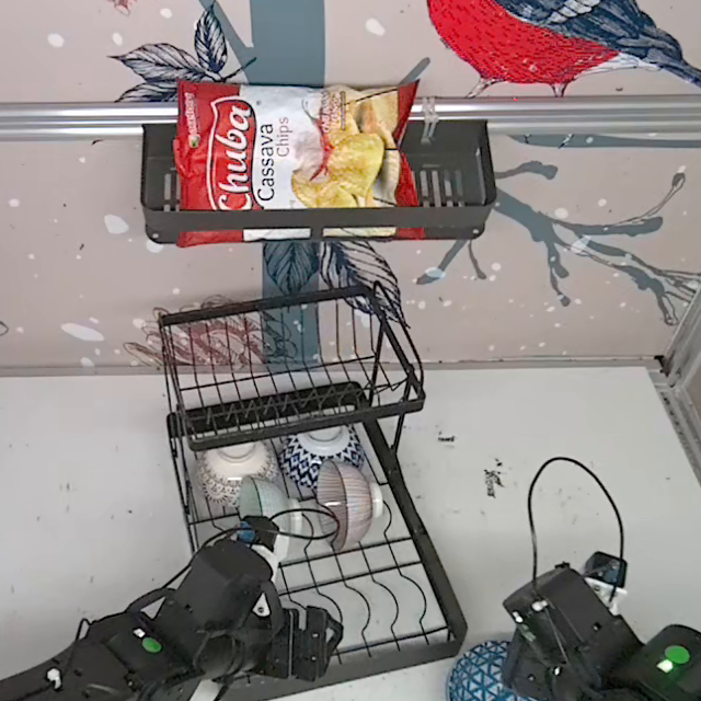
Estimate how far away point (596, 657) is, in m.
0.606
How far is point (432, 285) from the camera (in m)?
1.173
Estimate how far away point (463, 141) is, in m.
0.959
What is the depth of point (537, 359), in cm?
127.3
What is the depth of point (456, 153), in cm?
95.5
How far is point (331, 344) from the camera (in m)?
1.203
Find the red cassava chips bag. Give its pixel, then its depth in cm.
(239, 147), 89.0 cm
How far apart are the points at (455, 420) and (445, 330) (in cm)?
14.3
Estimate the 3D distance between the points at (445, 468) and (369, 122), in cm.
48.2
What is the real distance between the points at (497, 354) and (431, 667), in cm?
56.7
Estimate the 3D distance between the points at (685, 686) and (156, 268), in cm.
84.4
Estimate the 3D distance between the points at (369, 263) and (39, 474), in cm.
55.8
